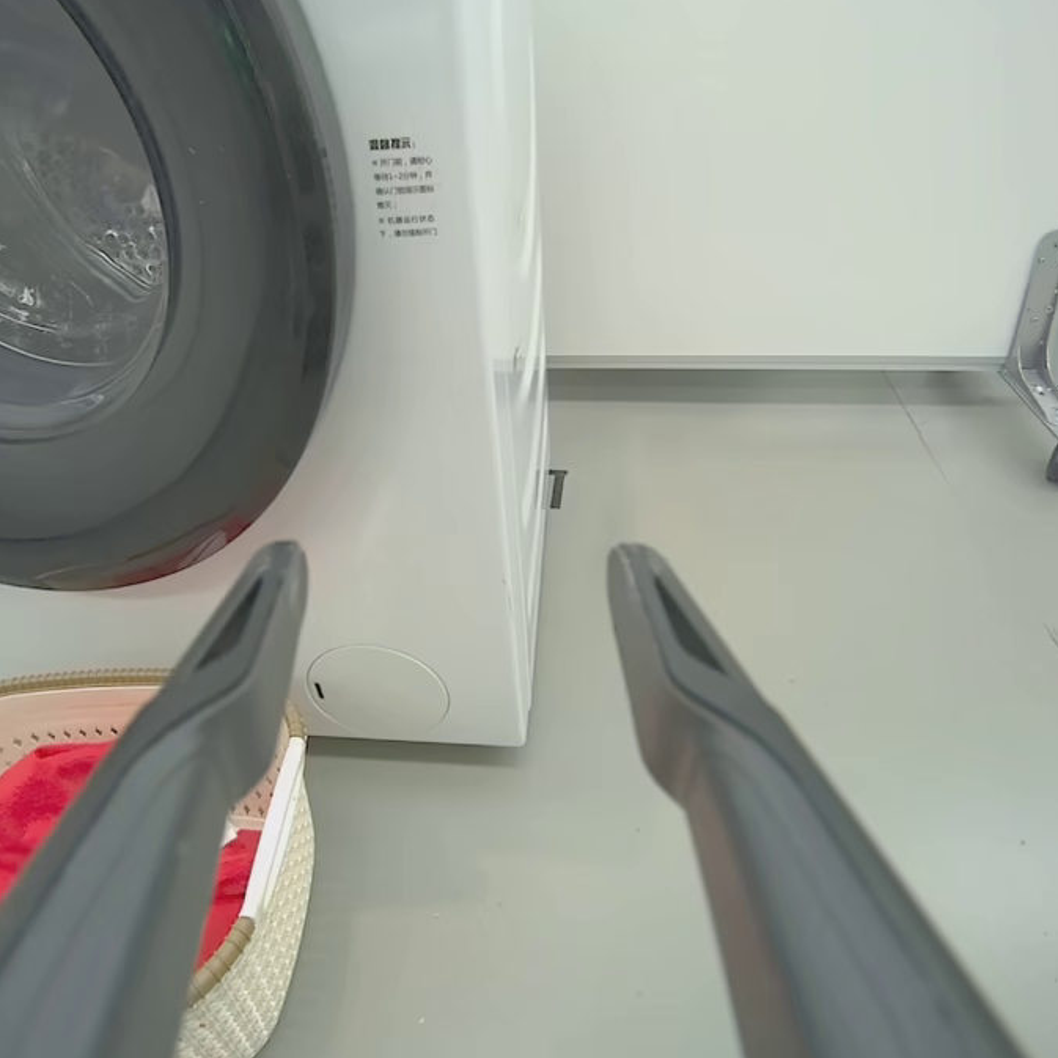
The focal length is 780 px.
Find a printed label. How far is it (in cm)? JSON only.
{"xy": [401, 164], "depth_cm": 31.3}
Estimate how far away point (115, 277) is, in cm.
40.0
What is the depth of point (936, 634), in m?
0.58
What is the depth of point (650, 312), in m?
0.90
